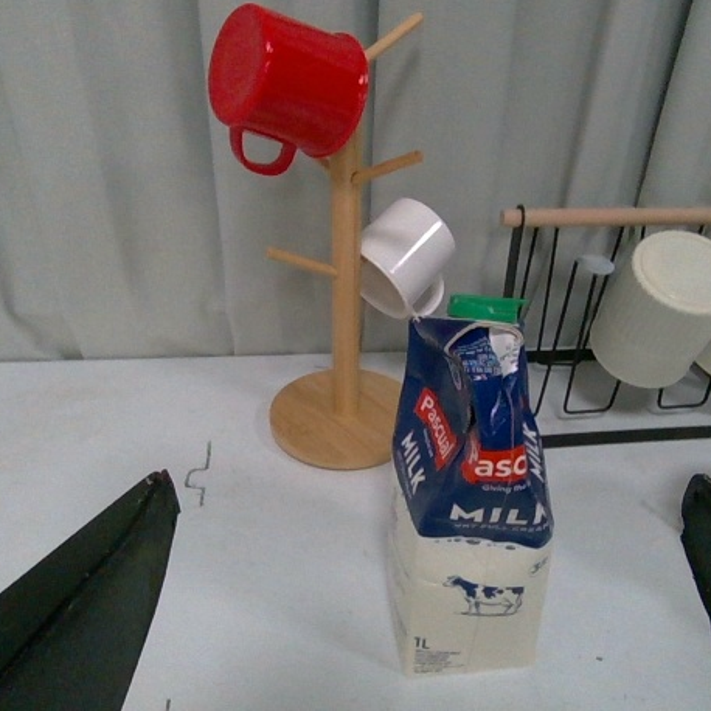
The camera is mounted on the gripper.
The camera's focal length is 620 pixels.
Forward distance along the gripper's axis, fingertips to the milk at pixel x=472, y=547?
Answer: ~11.9 cm
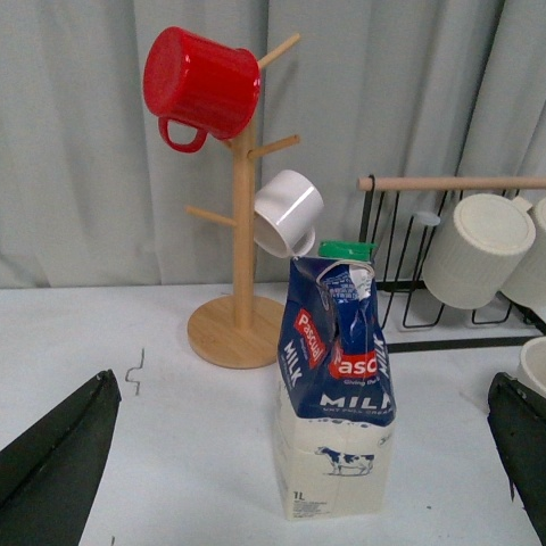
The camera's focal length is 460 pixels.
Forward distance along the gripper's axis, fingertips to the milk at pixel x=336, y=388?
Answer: ~11.7 cm
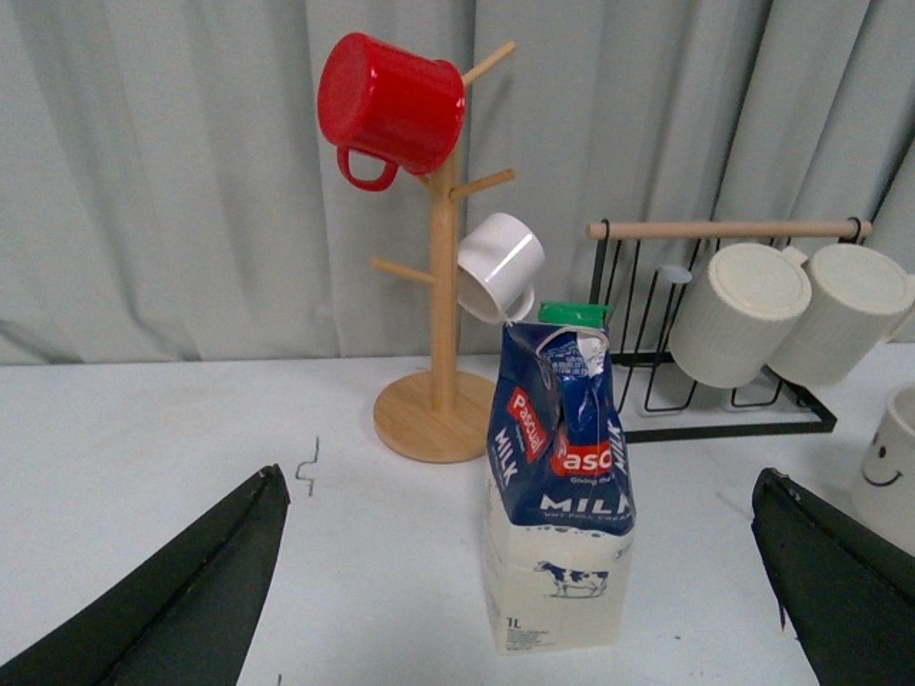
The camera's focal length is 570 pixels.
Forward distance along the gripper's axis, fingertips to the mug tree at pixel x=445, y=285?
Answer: ~33.1 cm
